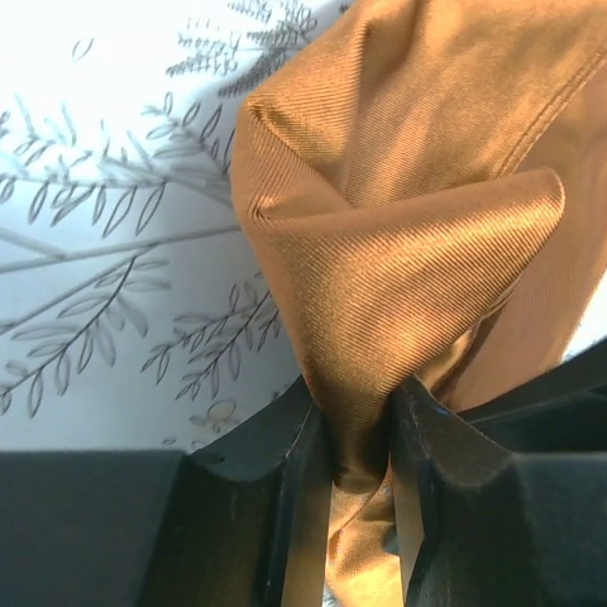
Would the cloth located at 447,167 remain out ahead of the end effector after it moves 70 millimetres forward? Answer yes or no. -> No
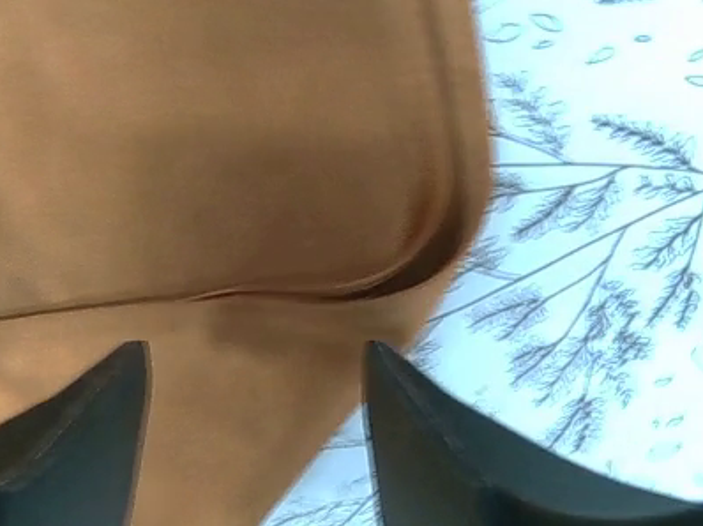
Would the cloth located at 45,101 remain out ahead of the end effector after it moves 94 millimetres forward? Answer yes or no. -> No
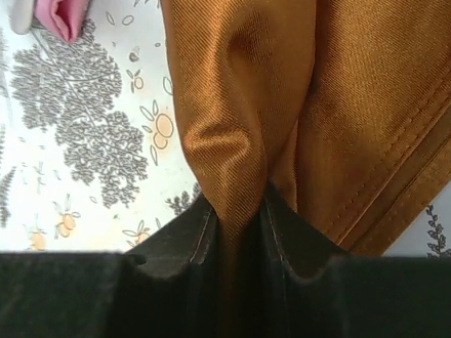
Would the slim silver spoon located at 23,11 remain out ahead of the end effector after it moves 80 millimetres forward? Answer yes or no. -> Yes
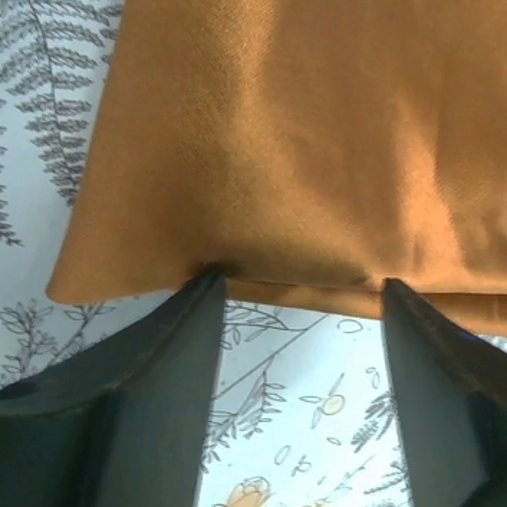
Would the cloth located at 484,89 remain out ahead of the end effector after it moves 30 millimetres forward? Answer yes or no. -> Yes
